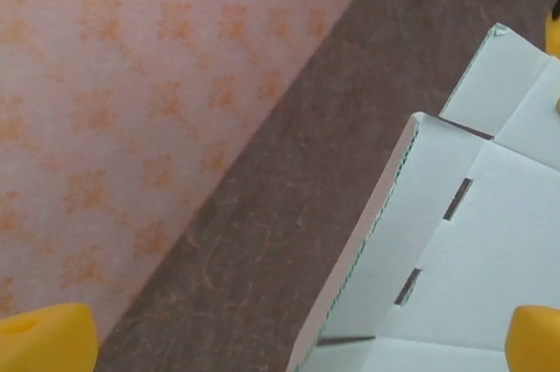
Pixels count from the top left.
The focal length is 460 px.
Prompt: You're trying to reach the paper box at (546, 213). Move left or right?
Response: Right

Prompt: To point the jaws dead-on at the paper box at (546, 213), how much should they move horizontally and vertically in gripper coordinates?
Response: 114 millimeters to the right, 43 millimeters down

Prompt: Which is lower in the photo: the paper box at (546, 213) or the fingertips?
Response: The fingertips

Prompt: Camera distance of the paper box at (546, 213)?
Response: Around 210 millimeters

